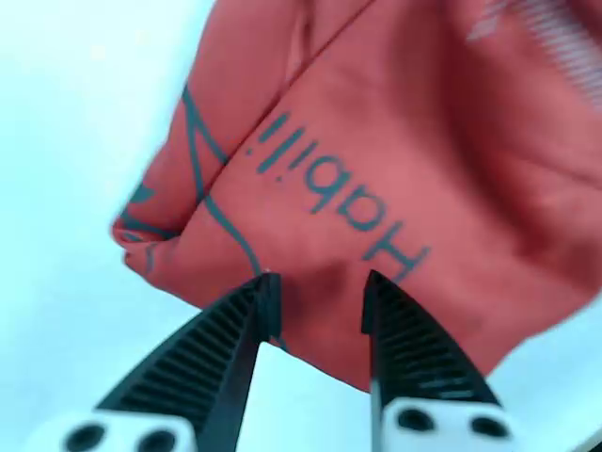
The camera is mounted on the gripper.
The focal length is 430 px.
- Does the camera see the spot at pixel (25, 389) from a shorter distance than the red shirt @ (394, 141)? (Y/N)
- N
